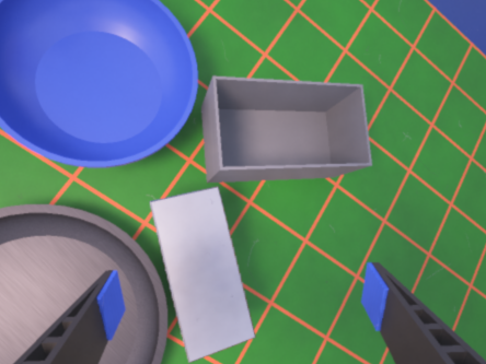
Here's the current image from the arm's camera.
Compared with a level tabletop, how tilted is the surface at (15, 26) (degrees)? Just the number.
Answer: 56
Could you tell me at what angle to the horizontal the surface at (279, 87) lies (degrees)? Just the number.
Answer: 89
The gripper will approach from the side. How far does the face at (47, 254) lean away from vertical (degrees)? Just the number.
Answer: 90
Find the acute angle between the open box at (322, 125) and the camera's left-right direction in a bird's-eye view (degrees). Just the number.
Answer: 5
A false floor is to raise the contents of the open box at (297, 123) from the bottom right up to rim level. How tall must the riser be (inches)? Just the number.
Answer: 2
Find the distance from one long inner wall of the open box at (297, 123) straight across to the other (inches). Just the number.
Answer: 2
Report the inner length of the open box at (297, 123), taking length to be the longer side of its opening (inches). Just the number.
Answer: 4
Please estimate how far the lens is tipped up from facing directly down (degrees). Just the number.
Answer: 18
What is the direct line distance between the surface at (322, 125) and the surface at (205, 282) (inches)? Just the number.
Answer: 6
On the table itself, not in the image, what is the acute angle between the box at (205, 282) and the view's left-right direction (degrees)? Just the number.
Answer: 75
